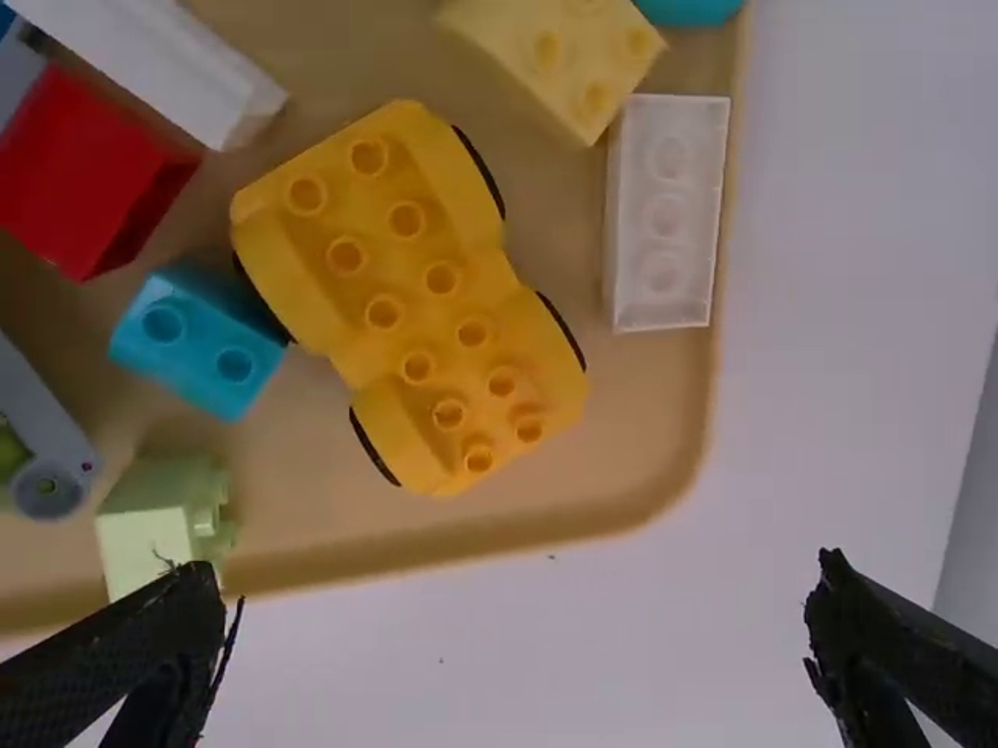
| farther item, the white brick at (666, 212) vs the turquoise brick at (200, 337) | white brick |
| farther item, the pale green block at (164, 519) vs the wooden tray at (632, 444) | wooden tray |
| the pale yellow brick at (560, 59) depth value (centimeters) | 14.4 |
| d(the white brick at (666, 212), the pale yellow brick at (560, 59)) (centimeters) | 5.2 |
